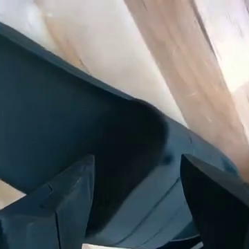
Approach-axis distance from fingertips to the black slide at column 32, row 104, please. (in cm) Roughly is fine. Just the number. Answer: 6
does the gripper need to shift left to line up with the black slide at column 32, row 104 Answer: Yes
